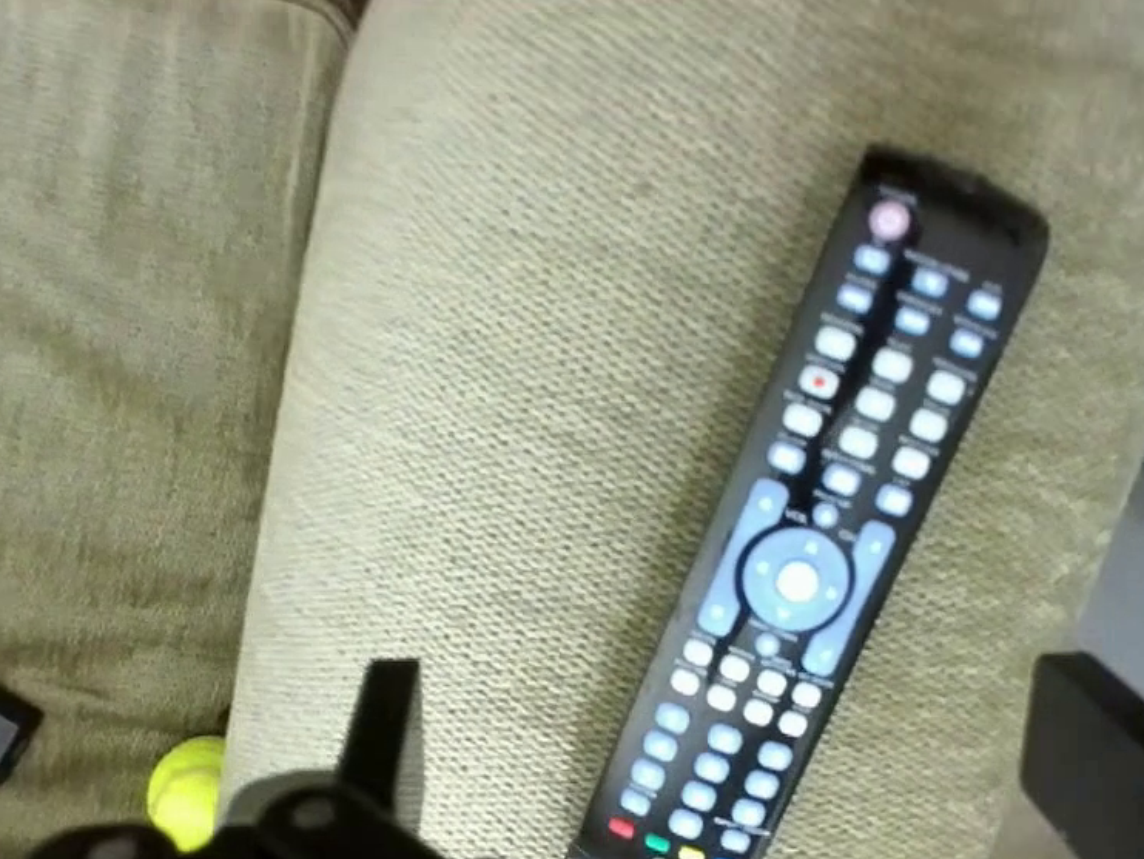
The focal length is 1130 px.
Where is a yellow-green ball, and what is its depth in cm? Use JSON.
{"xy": [179, 787], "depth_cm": 60.9}
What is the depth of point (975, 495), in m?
0.305
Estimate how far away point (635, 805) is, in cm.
30.5
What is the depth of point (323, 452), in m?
0.375
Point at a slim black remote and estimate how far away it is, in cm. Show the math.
Pixel: (810, 545)
Edge pixels: (715, 512), (887, 590)
Size in the image = √((887 − 715)² + (590 − 512)²) = 189 px
Real size ≈ 4.7 cm
Distance from the camera = focal length × real size ÷ size in the image = 1130 × 4.7 ÷ 189 = 28.1 cm
